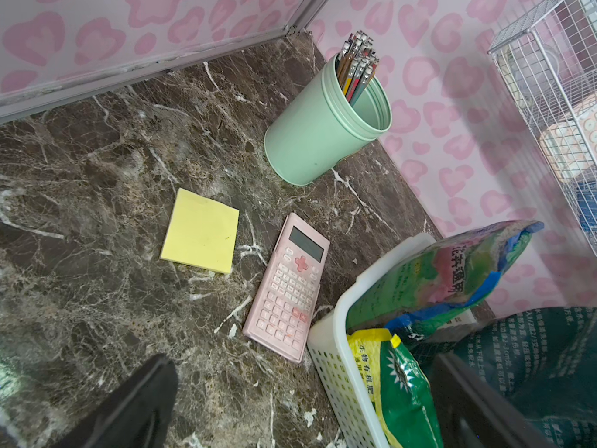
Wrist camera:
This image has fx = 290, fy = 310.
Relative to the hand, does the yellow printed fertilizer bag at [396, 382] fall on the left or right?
right

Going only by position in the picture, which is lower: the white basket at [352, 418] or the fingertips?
the white basket at [352, 418]

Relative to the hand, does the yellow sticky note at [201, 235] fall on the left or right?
left

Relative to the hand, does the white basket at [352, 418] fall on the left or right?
right

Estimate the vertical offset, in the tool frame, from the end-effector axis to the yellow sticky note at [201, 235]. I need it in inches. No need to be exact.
4 inches down

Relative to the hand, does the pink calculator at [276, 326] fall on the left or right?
left

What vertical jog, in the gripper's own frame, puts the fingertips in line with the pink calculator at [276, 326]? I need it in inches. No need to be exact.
7 inches down

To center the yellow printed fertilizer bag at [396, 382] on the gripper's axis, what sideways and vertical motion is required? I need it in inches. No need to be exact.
3 inches to the right and 7 inches down

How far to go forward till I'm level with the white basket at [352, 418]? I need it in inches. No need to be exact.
5 inches

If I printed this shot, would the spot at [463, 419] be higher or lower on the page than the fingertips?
lower

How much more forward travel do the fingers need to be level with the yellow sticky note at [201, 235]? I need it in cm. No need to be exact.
22 centimeters

